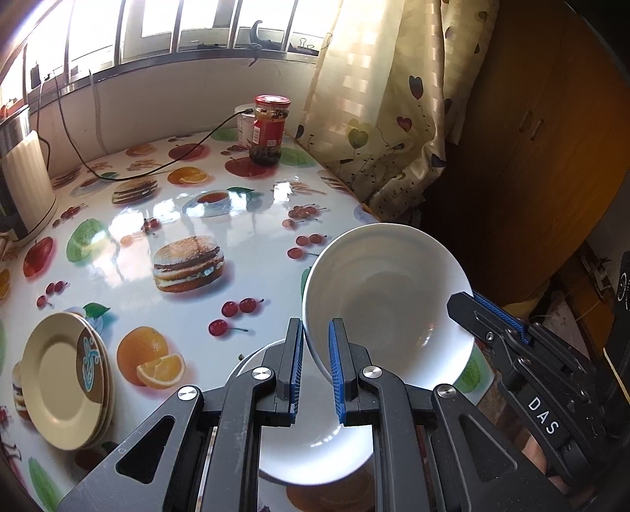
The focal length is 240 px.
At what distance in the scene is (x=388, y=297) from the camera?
6.42 inches

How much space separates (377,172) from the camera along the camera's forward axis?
592 mm

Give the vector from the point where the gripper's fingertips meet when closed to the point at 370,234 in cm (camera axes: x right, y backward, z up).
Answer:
(3.6, -1.8, 5.3)

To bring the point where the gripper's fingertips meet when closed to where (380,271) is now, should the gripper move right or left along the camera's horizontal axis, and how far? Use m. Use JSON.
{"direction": "right", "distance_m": 0.046}

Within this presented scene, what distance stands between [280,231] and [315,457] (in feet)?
0.927

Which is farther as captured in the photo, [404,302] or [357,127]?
[357,127]

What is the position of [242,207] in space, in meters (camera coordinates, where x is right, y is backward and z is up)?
(-0.109, -0.355, 0.087)

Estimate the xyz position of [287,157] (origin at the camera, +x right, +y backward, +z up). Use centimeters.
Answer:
(-5.6, -48.8, 23.1)

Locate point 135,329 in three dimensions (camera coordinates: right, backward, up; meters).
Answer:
(-0.192, -0.203, -0.071)

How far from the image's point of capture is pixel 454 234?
914mm

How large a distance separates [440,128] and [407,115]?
6.08 inches

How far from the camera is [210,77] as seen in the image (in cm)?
40.8

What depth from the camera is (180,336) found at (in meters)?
0.216

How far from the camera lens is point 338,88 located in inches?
18.12

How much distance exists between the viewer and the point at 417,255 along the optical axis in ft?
0.514

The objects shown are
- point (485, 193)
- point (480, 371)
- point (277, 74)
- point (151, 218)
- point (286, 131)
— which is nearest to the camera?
point (480, 371)

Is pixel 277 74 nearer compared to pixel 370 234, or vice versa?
pixel 370 234

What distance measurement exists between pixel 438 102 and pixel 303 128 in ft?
1.126

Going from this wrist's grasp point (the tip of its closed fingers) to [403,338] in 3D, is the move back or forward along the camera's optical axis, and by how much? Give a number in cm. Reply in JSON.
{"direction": "forward", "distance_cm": 3.0}

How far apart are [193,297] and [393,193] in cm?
53.4

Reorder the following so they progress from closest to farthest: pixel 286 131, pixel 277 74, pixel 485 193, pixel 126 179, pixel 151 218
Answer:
pixel 151 218 < pixel 126 179 < pixel 277 74 < pixel 286 131 < pixel 485 193

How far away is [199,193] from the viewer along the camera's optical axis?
14.01 inches

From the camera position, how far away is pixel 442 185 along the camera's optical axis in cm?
88.6

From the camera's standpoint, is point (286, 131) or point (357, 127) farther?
point (286, 131)

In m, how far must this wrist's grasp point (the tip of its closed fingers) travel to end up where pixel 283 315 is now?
0.136

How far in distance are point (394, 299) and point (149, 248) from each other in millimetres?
300

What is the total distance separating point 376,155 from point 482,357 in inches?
20.26
